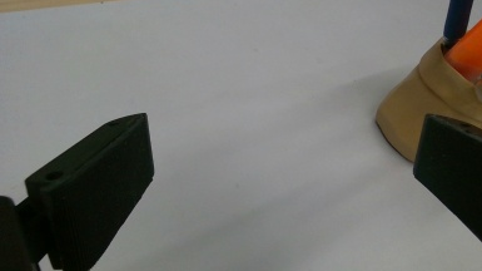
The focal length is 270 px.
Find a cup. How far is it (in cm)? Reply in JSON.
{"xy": [432, 107], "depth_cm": 18.3}
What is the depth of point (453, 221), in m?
0.195
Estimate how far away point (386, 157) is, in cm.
21.7
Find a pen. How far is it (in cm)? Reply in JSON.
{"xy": [460, 8], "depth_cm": 16.1}
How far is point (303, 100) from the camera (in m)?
0.236
